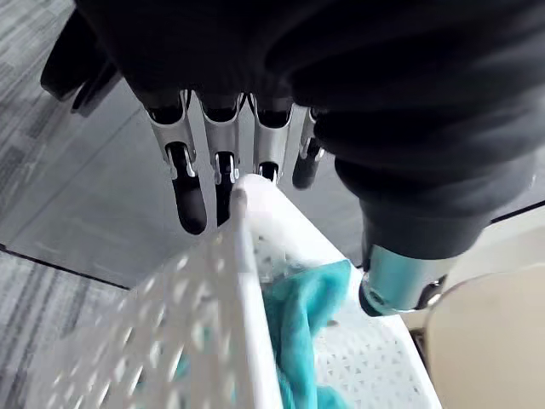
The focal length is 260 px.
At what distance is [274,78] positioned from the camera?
0.061m

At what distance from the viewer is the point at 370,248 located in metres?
0.083

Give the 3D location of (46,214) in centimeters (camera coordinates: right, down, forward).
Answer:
(-37.4, 0.2, 41.3)

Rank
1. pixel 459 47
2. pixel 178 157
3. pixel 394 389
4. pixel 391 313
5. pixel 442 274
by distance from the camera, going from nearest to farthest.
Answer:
pixel 459 47 → pixel 442 274 → pixel 391 313 → pixel 178 157 → pixel 394 389

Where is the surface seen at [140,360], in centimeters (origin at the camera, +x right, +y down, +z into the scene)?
(-4.6, 4.9, 8.6)

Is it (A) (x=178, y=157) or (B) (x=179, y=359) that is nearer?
(B) (x=179, y=359)

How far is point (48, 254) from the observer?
485 millimetres

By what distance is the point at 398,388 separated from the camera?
0.238 metres

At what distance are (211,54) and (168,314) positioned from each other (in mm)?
83

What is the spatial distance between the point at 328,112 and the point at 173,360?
0.274 feet

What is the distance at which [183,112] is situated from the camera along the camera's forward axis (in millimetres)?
119

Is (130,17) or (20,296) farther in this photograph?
(20,296)

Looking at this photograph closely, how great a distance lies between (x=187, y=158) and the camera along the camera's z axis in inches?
5.49

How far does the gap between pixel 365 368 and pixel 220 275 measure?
0.770 feet

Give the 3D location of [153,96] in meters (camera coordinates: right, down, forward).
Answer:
(-0.046, -0.043, 0.095)

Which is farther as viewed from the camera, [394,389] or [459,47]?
[394,389]

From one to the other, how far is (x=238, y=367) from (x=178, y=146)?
4.22 inches

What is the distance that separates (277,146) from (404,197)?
93 mm

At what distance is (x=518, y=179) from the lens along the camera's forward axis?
50 millimetres

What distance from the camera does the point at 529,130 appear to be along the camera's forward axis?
4.2 cm

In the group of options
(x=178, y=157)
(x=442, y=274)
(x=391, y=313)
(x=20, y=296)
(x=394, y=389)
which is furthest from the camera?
(x=20, y=296)

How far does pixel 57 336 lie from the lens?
458 mm
